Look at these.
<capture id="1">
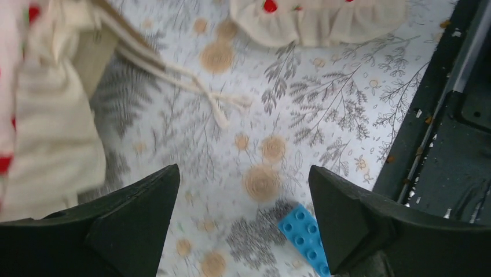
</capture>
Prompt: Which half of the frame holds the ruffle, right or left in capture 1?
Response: right

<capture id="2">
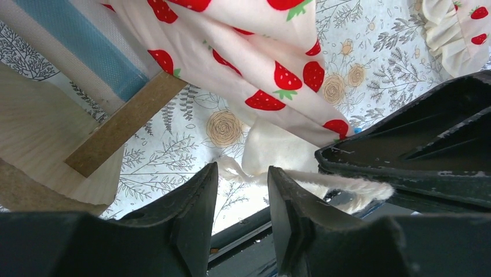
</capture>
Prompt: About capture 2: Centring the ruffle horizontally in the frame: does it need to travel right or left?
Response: left

